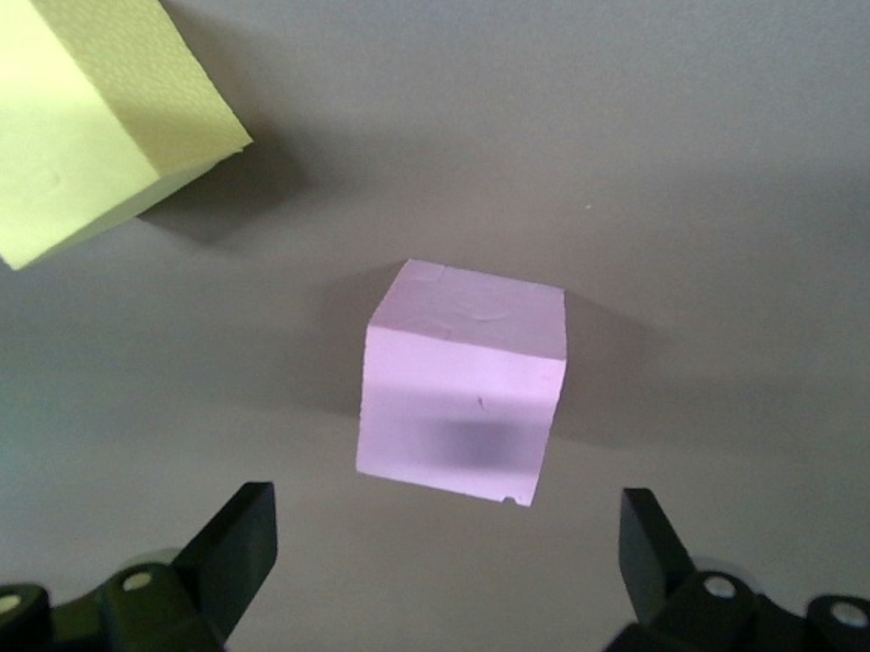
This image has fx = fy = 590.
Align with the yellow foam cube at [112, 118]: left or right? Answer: Left
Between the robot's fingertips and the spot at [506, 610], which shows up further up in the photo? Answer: The robot's fingertips
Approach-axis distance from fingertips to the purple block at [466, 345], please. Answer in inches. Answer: 0.6 inches
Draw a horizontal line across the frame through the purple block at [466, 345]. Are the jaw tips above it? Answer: No
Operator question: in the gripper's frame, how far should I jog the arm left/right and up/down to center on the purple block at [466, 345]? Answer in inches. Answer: 0.2 inches to the right; 1.8 inches up
